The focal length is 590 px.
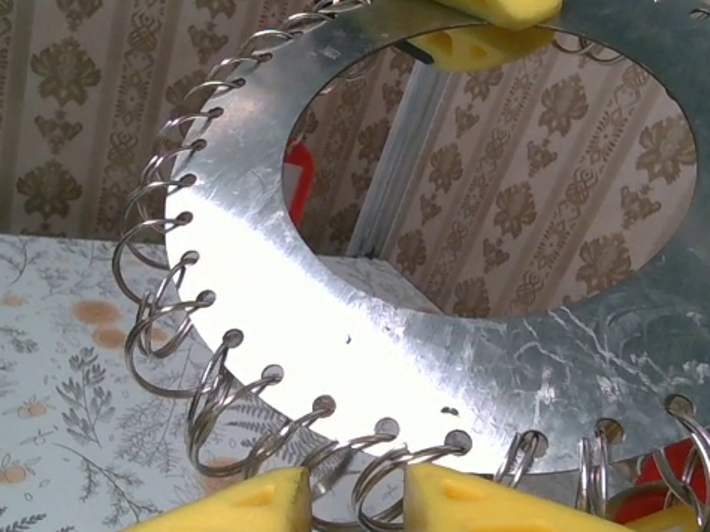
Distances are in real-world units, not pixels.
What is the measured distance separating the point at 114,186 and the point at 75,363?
12.48 inches

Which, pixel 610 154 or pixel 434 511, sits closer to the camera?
pixel 434 511

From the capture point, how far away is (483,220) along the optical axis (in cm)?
77.9

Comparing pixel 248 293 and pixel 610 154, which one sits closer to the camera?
pixel 248 293

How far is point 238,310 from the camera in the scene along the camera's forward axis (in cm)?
10.8

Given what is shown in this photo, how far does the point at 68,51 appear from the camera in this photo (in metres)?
0.612

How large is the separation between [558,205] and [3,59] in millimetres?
619

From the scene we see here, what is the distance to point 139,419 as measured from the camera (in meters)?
0.423

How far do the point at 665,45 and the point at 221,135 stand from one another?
4.04 inches

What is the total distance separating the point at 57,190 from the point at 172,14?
0.793 ft

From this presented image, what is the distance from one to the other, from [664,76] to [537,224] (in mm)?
603

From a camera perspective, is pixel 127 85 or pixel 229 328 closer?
pixel 229 328

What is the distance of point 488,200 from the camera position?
2.538 feet

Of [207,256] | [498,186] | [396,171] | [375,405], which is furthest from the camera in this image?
[396,171]

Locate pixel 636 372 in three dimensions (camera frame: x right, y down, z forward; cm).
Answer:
(4.3, 1.7, 9.0)

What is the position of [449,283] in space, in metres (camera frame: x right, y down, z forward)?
(0.132, 0.024, 0.821)

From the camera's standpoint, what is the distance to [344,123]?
0.828 meters

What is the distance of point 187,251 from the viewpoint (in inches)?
4.66

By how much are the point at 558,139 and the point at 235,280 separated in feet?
2.147

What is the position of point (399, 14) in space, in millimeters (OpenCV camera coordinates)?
(12, -69, 160)

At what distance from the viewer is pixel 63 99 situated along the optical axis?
63.2 centimetres

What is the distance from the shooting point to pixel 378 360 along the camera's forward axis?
3.86 inches

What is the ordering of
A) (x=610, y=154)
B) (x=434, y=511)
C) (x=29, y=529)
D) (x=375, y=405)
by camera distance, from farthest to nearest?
(x=610, y=154) > (x=29, y=529) > (x=375, y=405) > (x=434, y=511)
